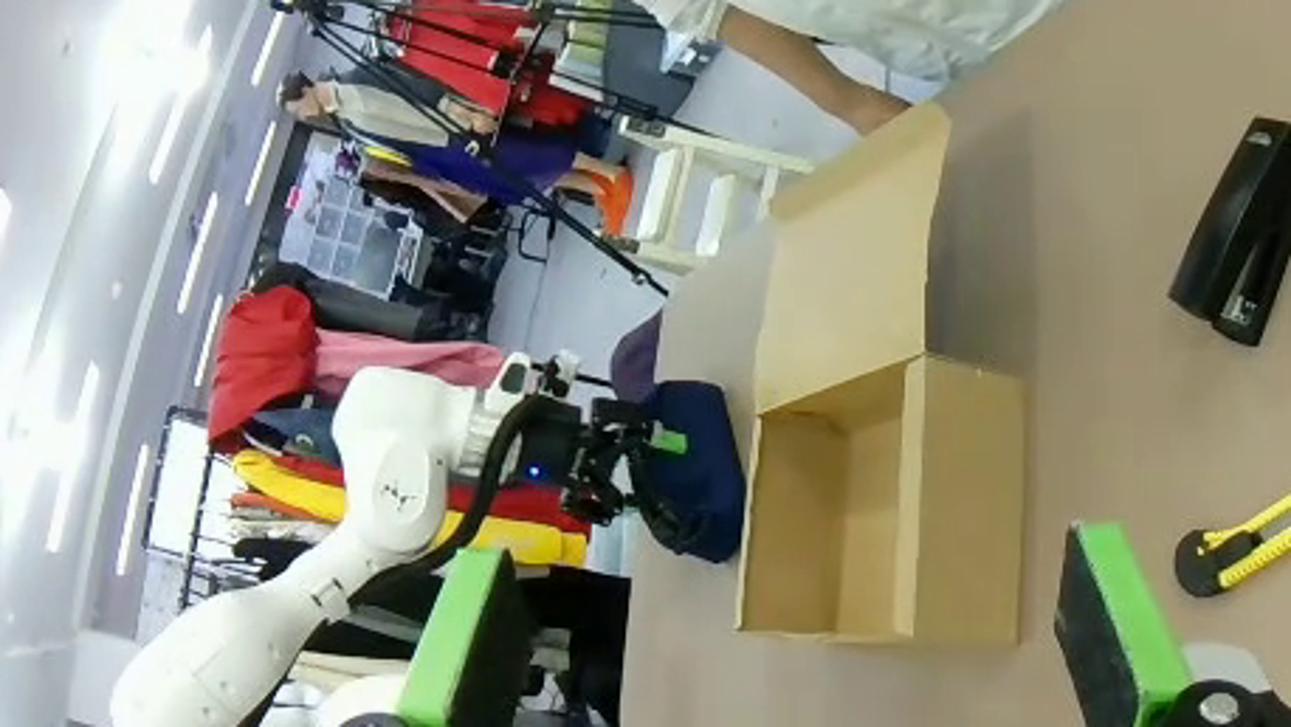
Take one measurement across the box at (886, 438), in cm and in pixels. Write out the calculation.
True span ≈ 40.5 cm
Endpoints: (875, 640), (905, 114)
Span in pixels = sqrt((905 - 875)^2 + (640 - 114)^2) = 527 px
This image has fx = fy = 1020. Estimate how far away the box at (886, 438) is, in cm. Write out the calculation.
Depth = focal length * true span / span in pixels = 1020 * 40.5 / 527 = 78.4 cm
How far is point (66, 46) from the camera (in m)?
3.265
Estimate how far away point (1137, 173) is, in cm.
62.7
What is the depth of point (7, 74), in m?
2.754
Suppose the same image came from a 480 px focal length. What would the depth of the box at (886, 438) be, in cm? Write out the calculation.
Depth = focal length * true span / span in pixels = 480 * 40.5 / 527 = 36.9 cm
